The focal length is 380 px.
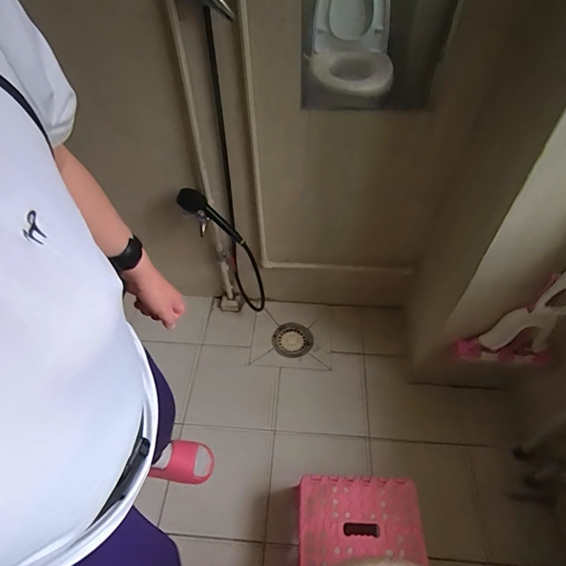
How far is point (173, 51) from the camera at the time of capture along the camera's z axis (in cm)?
85.4

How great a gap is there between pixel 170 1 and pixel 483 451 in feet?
4.686

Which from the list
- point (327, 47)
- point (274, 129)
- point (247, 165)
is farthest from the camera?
point (327, 47)

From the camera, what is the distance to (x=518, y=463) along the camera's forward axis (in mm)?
1088

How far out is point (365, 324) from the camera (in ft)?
4.756

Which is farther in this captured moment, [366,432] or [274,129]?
[366,432]

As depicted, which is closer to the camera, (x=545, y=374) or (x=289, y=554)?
(x=289, y=554)

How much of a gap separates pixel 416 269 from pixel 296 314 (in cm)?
48.9

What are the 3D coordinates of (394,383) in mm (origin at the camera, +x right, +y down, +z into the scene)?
(390, 354, 1338)

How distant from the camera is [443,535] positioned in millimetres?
1152

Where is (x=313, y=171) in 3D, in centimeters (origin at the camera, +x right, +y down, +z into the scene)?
(8.7, -31.1, 106.9)

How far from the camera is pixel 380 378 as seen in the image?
4.424 ft

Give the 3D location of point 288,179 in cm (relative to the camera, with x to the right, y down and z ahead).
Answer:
(1.7, -30.1, 110.6)

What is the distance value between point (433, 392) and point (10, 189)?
1363mm

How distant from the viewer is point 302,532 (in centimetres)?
87.8

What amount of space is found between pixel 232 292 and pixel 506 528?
1131mm

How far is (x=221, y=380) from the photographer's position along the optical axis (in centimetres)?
132.7

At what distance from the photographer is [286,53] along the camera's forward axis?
822 mm

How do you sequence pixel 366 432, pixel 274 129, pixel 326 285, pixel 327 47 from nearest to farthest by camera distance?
1. pixel 274 129
2. pixel 366 432
3. pixel 326 285
4. pixel 327 47

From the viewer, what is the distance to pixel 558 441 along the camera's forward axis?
3.287 feet

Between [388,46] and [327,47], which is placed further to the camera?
[388,46]

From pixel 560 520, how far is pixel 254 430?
84.3 cm

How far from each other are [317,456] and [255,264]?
2.121ft
